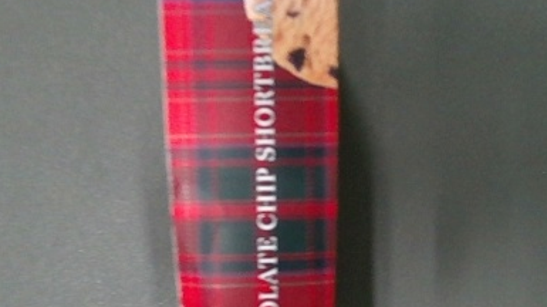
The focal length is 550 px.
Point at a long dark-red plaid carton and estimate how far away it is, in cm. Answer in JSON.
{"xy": [255, 238], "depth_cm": 12.5}
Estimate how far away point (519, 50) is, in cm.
20.7
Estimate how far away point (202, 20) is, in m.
0.118
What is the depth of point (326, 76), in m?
0.122
